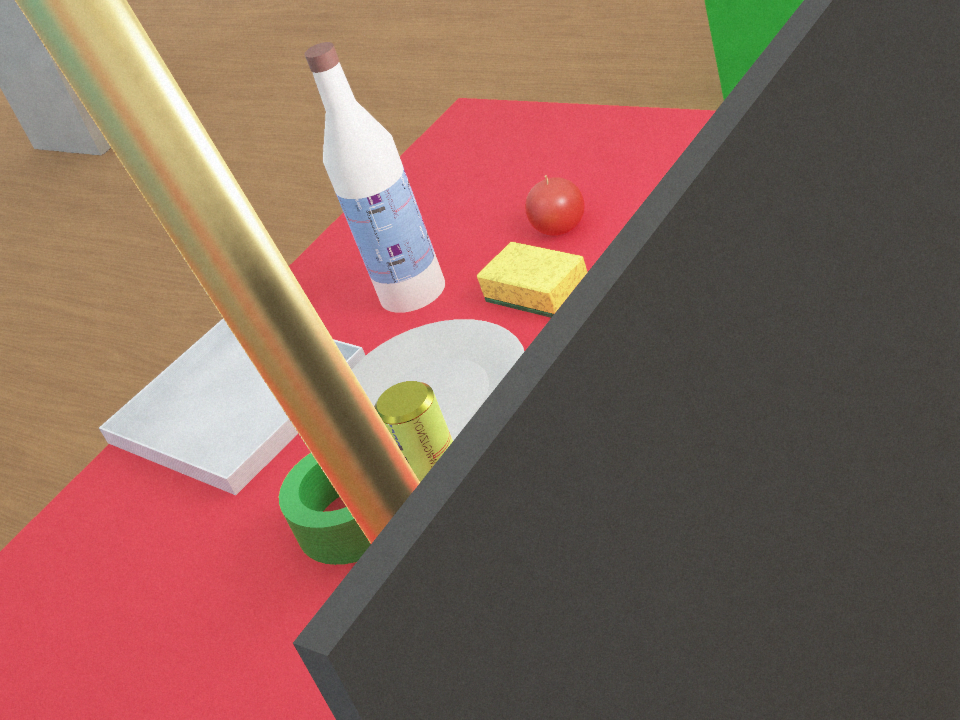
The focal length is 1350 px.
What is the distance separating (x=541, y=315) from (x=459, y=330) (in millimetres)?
87

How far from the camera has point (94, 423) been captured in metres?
2.958

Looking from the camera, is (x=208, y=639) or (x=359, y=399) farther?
(x=208, y=639)

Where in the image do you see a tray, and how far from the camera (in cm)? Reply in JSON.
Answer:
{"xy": [209, 414], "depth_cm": 142.1}

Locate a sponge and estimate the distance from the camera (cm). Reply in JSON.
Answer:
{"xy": [531, 278], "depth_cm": 138.8}

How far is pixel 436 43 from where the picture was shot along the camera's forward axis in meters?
4.012

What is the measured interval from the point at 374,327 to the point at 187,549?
333 mm

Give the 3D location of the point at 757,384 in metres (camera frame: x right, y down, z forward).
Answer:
(0.182, 0.016, 0.881)

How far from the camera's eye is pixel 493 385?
131.8 centimetres

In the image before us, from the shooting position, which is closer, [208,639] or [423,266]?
[208,639]

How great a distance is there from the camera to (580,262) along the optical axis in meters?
1.391

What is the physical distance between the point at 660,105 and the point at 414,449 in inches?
93.64

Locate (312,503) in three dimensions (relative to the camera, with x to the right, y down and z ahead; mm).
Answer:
(-154, 132, 1237)

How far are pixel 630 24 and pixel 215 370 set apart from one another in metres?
2.550

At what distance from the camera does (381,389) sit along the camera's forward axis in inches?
53.71

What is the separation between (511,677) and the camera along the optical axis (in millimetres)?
685

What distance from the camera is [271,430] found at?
4.490 ft

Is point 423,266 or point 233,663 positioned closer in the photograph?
point 233,663

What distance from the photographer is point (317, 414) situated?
86.0cm
